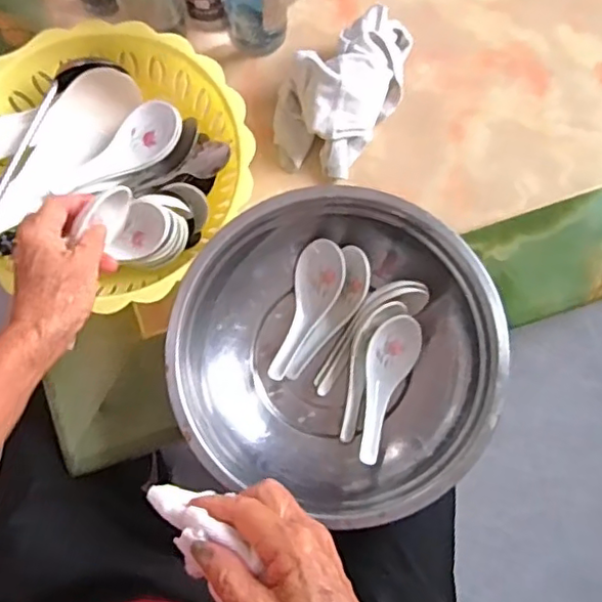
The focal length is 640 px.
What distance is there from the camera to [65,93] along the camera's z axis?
0.543 m

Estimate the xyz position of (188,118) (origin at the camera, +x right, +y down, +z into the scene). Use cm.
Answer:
(-9.8, -16.0, 55.7)

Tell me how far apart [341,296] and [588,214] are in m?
0.240

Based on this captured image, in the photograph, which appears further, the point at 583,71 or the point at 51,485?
the point at 583,71

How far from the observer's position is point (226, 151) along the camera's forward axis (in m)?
0.546

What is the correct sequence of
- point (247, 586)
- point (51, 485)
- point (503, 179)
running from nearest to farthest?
point (247, 586)
point (51, 485)
point (503, 179)

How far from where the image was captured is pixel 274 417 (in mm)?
542

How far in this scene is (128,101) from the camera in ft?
1.829

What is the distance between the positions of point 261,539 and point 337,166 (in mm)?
348

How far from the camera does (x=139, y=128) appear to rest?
56.1cm

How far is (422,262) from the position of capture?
0.554 m

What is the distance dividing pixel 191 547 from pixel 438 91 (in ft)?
1.507

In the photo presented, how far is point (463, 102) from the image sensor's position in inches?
23.58

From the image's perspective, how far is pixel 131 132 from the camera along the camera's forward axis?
0.561 m

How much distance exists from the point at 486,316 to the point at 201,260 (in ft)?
0.758

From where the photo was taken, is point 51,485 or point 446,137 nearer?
point 51,485

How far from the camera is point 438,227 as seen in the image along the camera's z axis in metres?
0.510

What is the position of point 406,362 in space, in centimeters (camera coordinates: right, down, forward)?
(9.2, 5.4, 55.2)

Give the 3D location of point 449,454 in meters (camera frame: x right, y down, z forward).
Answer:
(0.115, 0.119, 0.493)

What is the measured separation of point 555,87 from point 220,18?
1.073ft

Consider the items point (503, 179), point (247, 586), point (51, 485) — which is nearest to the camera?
point (247, 586)

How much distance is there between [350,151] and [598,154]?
23.3 cm

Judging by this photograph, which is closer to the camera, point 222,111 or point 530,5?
point 222,111
